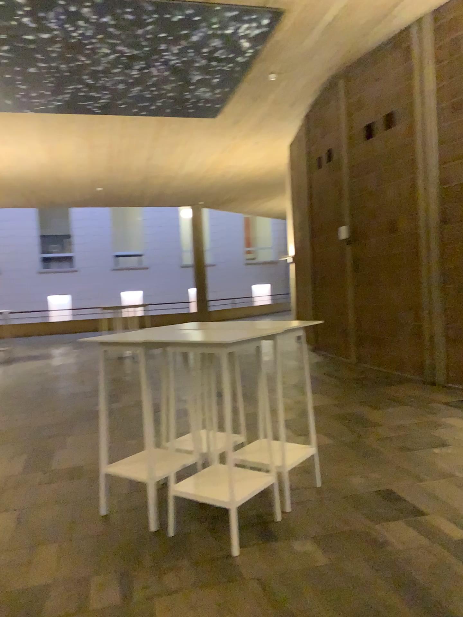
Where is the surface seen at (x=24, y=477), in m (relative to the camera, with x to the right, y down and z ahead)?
(-1.65, 1.41, 4.11)

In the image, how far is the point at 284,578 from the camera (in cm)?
253

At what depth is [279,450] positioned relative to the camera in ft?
11.3

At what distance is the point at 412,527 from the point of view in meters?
2.95

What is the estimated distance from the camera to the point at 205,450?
3.67 meters

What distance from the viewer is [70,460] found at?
14.4 ft

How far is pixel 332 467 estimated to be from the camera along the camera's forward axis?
13.1 feet

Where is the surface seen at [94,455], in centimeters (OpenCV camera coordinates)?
(-119, 134, 446)

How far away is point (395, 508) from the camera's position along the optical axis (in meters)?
3.20

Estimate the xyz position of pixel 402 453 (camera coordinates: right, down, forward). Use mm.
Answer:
(1404, 1234, 4176)

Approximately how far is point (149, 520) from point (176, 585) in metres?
0.69

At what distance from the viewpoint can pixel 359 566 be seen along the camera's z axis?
2.59m

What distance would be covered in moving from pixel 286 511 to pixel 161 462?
2.84 ft

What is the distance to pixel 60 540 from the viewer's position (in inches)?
120
